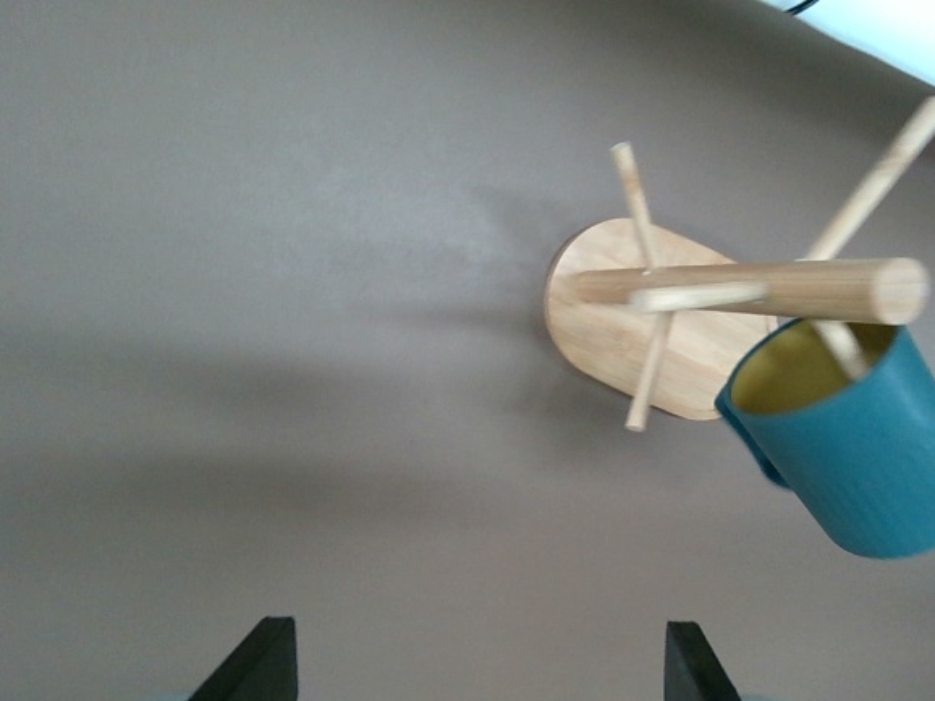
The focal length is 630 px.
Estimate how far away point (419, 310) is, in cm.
45.6
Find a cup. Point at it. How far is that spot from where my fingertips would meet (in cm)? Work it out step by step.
Where the fingertips would meet: at (483, 633), depth ≈ 16.4 cm
Cup: at (875, 454), depth ≈ 25.1 cm
Forward = object depth - fingertip depth = 25.1 - 16.4 = 8.7 cm
Right of the fingertips ≈ 15.2 cm
Down from the fingertips ≈ -3.9 cm
Distance = √(forward² + right² + down²) = √(8.7² + 15.2² + (-3.9)²) = 17.9 cm
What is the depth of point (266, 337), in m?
0.426
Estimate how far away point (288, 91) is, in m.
0.405
